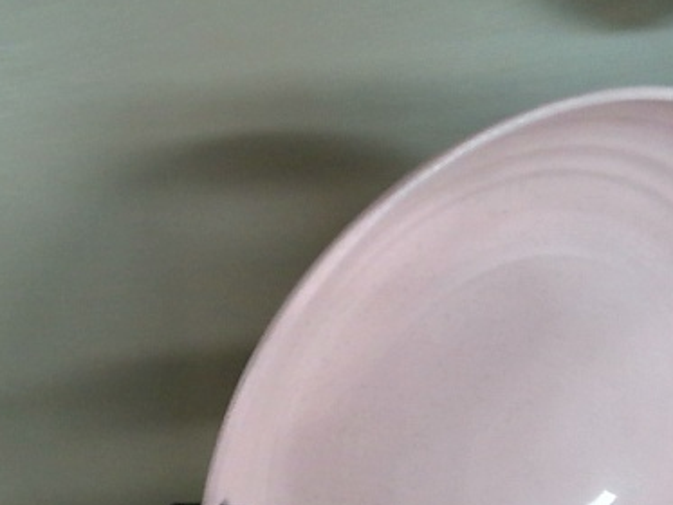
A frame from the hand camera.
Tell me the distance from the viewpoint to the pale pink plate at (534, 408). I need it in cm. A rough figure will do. Approx. 20 cm
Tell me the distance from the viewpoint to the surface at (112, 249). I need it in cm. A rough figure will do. Approx. 23 cm
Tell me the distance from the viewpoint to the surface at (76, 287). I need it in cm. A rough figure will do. Approx. 23 cm
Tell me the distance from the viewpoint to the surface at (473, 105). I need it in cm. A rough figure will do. Approx. 26 cm
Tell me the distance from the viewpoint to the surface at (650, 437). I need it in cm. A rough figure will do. Approx. 22 cm
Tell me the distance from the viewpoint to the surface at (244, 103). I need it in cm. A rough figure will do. Approx. 23 cm
